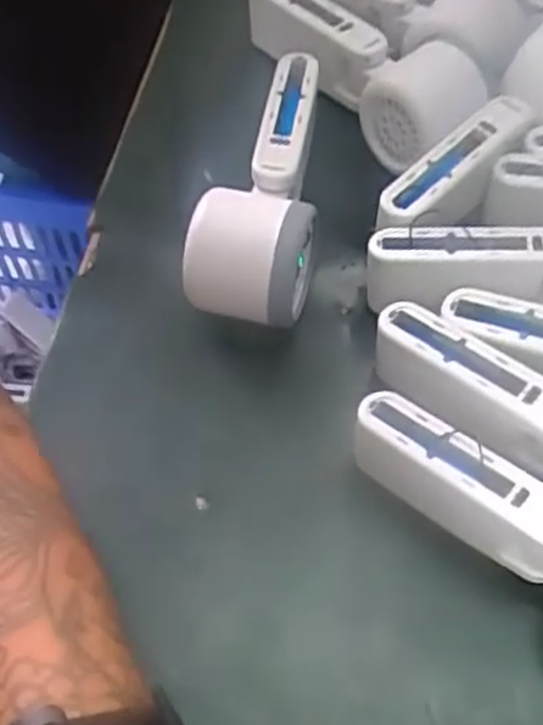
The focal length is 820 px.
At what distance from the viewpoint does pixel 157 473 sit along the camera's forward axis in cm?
38.1

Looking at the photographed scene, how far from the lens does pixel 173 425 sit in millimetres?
397

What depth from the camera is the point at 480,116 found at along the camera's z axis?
432 mm

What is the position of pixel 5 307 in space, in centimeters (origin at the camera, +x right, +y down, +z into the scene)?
(-32.7, -6.5, 102.3)

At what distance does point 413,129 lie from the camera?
1.451 ft

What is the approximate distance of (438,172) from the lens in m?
0.414

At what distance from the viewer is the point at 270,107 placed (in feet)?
1.414

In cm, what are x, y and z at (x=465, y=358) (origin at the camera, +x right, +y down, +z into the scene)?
(8.7, -0.1, 37.1)

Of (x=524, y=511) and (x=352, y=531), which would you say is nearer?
(x=524, y=511)

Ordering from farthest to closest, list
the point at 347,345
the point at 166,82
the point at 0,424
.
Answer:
the point at 166,82
the point at 347,345
the point at 0,424

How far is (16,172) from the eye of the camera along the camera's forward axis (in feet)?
2.902

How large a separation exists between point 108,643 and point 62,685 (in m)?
0.024

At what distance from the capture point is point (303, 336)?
0.426m

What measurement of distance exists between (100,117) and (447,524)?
0.501m

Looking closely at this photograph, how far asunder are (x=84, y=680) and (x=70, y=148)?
62.3cm

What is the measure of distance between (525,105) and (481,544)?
22.9 cm

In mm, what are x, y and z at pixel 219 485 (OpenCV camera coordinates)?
(-24, 57, 375)

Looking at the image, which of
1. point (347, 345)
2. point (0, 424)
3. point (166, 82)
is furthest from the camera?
point (166, 82)

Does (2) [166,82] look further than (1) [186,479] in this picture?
Yes

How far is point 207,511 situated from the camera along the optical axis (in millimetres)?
368

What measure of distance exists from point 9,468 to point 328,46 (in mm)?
310

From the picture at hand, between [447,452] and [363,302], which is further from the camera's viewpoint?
[363,302]

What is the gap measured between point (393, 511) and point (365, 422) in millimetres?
42
